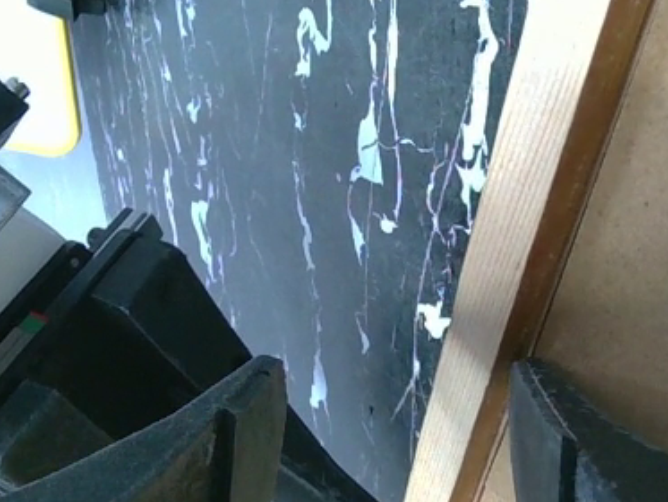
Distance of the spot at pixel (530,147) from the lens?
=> 124 mm
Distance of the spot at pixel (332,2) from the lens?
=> 211 mm
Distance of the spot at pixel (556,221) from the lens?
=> 127 mm
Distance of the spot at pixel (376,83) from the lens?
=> 200 mm
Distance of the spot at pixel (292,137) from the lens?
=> 256 mm
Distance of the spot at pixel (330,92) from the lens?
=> 225 mm
